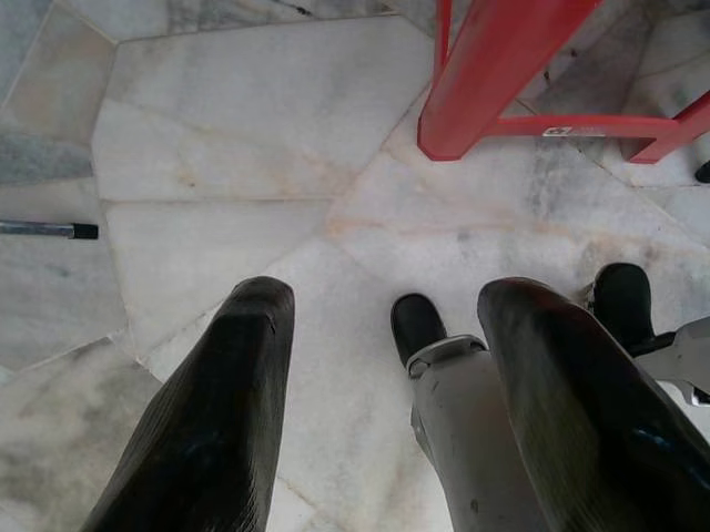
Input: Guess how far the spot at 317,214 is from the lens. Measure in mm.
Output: 640
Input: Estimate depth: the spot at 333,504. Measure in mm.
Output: 641
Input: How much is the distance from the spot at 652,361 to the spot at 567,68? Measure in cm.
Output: 39.9
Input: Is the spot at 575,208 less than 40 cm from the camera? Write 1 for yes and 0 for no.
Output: 0
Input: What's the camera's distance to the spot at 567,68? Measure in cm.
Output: 62.6
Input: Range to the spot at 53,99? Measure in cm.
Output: 64.7
